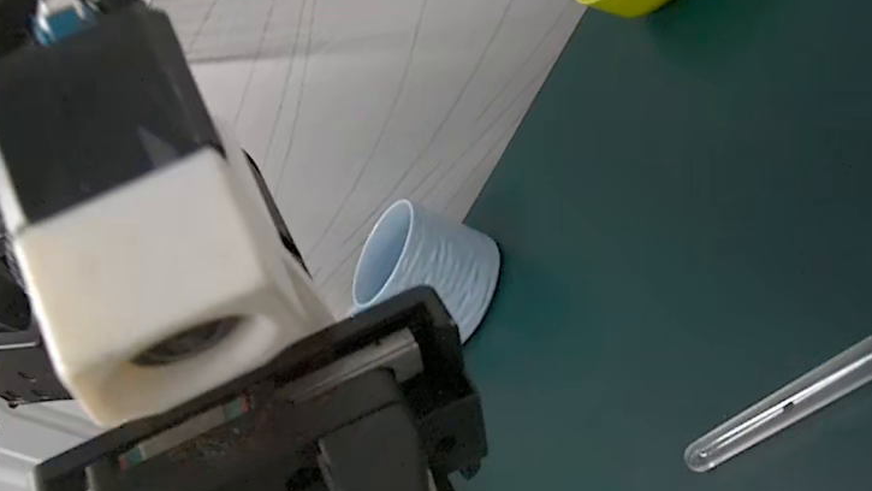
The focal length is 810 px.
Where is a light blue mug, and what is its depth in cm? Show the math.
Position in the image: (423, 247)
Edge pixels: (362, 248), (494, 287)
Size in the image = sqrt((494 - 362)^2 + (287 - 248)^2) = 138 px
Physical size: about 10.9 cm
Depth = focal length * physical size / size in the image = 810 * 10.9 / 138 = 64.0 cm
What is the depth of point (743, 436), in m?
0.387
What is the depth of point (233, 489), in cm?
15.7
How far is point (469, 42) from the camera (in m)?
0.699
